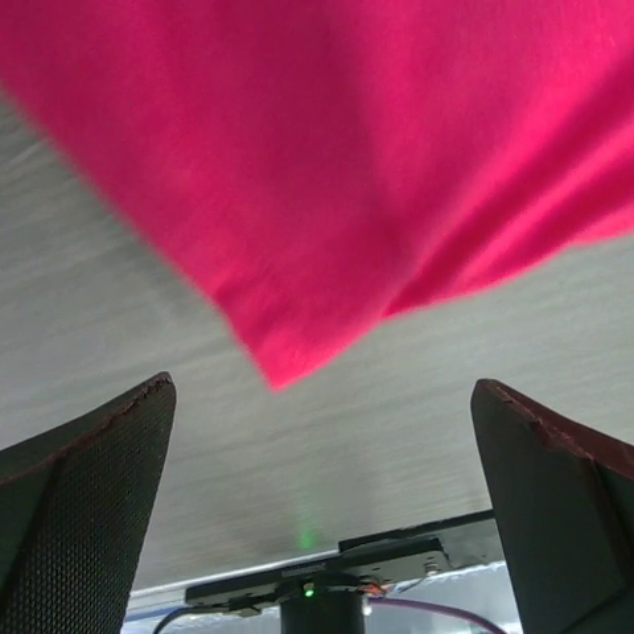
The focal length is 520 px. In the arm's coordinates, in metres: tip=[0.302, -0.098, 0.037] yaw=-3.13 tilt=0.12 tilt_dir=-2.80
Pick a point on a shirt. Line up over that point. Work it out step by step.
Shirt: at (352, 172)
Where the gripper would land: (321, 335)
Error right in the image ≈ 0.009 m
Error up in the image ≈ 0.056 m
Image right, in the arm's axes = (cos(yaw), sin(yaw)) = (cos(-3.13), sin(-3.13)) = (-1.000, -0.012)
Image up, in the arm's axes = (-sin(yaw), cos(yaw)) = (0.012, -1.000)
Move = error right × image right + error up × image up = 0.009 × (-1.000, -0.012) + 0.056 × (0.012, -1.000) = (-0.008, -0.056) m
Target = tip + move = (0.302, -0.098) + (-0.008, -0.056) = (0.294, -0.154) m
Length of the move = √((-0.008)² + (-0.056)²) = 0.057 m
Lined up before the move (within 0.02 m)? 0.057 ≥ 0.02, so no
